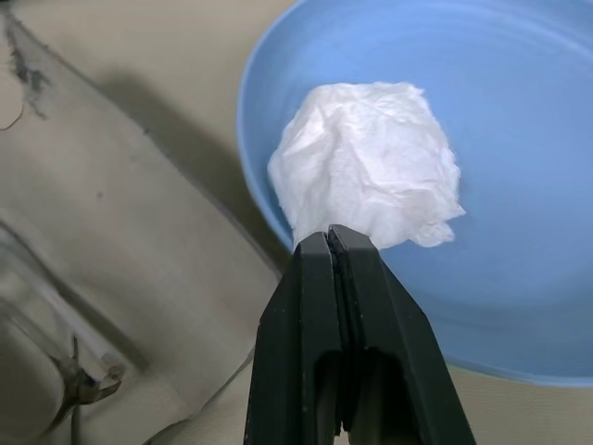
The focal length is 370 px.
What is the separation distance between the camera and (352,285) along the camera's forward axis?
0.222 feet

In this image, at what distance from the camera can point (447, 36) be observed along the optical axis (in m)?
0.188

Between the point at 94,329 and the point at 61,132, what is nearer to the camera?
the point at 94,329

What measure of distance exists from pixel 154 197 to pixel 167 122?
0.039 meters

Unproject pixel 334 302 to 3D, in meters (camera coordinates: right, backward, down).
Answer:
(0.007, -0.065, 0.015)

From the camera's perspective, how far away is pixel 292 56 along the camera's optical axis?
0.552 ft

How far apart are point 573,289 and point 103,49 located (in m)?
0.238

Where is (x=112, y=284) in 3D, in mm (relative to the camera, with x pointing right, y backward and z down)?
(-69, -138, 24)

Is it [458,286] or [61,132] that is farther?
[61,132]

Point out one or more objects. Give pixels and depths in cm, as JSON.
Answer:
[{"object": "crumpled white tissue", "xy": [370, 175], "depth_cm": 11.1}]

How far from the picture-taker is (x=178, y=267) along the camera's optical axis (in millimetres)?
140

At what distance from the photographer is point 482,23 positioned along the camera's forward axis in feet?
0.620

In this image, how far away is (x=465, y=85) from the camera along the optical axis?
17.7 centimetres

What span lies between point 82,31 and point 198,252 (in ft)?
0.497

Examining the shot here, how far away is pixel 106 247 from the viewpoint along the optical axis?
5.66 inches

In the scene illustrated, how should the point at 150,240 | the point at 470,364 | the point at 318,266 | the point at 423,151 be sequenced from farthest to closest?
1. the point at 150,240
2. the point at 423,151
3. the point at 470,364
4. the point at 318,266

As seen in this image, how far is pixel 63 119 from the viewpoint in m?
0.169

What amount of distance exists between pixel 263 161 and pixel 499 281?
0.096 meters
